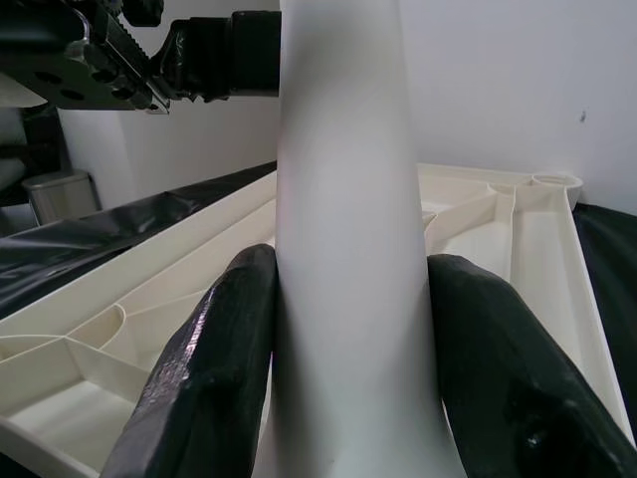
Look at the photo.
In terms of distance to the camera, between point (437, 378) and point (603, 421) the larger belongs to point (437, 378).
In terms of distance to the camera, between point (355, 47) and point (496, 294) the larger belongs to point (355, 47).
In terms of distance to the camera, between point (316, 360) and point (0, 299) the larger belongs to point (0, 299).
Relative to the camera, point (318, 429) sits at a depth of 7.3 centimetres.
In the real scene, point (603, 421) and point (318, 429) are separated by 4.4 centimetres, point to point.
